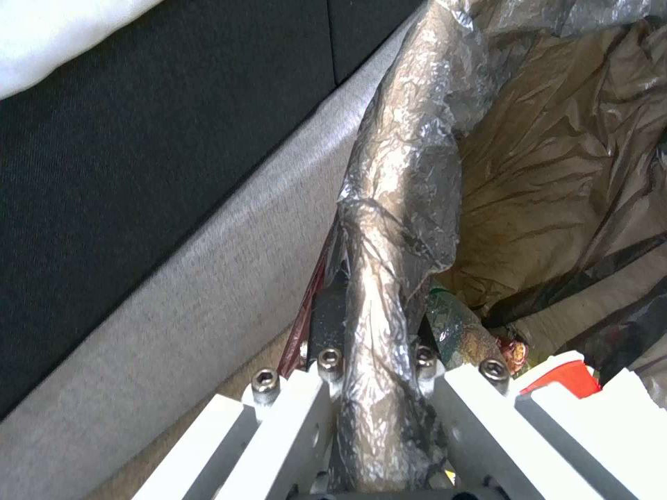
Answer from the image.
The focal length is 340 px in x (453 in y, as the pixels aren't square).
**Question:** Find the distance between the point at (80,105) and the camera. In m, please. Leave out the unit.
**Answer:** 0.197

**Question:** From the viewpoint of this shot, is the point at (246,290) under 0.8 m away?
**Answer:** Yes.

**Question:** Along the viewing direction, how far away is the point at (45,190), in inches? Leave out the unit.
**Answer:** 7.9

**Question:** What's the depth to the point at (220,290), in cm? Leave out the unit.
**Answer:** 34.8

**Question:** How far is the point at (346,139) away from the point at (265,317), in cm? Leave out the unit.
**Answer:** 18.6

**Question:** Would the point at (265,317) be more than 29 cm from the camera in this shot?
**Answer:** Yes.

